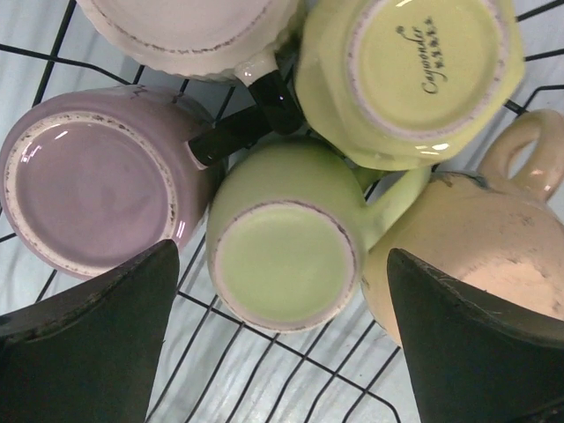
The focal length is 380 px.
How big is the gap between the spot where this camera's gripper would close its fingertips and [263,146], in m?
0.060

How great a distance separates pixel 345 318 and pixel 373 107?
21.0 cm

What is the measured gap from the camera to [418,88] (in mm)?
114

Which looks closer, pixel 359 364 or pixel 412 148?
pixel 412 148

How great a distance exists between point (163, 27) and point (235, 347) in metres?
0.244

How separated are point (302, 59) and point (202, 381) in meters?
0.276

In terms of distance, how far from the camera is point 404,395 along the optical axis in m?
0.308

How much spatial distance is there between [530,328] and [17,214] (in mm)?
179

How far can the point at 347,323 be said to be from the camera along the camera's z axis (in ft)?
0.957

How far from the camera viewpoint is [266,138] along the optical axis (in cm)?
19.5

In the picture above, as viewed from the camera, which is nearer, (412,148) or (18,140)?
(412,148)

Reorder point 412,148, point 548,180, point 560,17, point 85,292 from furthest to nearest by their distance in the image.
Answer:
point 560,17 > point 548,180 > point 412,148 > point 85,292

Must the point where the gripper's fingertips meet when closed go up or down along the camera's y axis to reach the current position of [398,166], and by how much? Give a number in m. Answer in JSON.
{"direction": "up", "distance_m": 0.035}

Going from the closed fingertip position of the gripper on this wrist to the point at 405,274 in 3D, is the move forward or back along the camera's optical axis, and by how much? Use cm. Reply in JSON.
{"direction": "back", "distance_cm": 2.2}

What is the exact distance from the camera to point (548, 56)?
0.233 m

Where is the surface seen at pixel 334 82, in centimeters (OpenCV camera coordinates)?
(1.6, -4.0, 11.6)

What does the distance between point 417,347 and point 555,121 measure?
0.435 feet

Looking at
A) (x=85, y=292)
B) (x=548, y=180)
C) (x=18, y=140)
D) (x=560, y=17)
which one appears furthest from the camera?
(x=560, y=17)

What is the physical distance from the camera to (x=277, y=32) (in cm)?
12.9

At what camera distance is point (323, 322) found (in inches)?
5.94

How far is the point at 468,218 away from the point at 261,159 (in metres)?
0.092

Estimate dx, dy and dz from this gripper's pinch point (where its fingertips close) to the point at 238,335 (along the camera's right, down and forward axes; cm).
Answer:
(-3.4, 7.9, 14.9)

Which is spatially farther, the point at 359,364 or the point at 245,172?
the point at 359,364

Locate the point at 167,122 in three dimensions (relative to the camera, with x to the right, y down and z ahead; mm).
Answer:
(-48, -37, 158)

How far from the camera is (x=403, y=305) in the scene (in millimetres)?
129

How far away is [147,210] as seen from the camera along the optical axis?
0.512ft

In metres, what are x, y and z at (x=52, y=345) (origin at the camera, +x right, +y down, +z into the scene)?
(-0.043, 0.025, 0.070)
